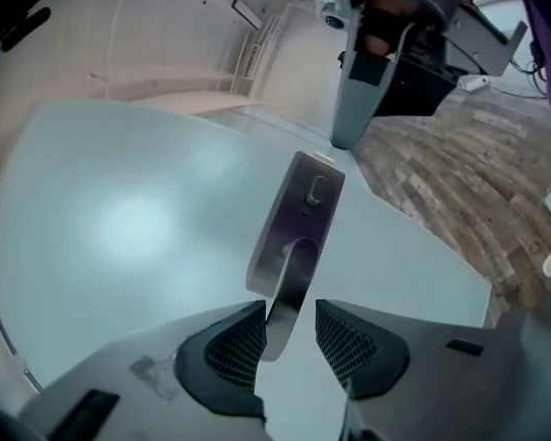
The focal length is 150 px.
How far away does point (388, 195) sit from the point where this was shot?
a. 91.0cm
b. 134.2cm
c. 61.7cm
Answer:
b
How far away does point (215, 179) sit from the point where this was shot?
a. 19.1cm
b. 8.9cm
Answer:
a
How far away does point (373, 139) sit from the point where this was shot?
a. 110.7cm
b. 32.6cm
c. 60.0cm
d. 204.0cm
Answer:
d
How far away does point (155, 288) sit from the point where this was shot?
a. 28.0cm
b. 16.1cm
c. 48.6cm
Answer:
b
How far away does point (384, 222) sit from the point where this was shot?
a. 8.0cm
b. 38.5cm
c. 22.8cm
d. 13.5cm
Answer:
c
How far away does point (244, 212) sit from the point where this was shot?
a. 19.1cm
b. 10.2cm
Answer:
a
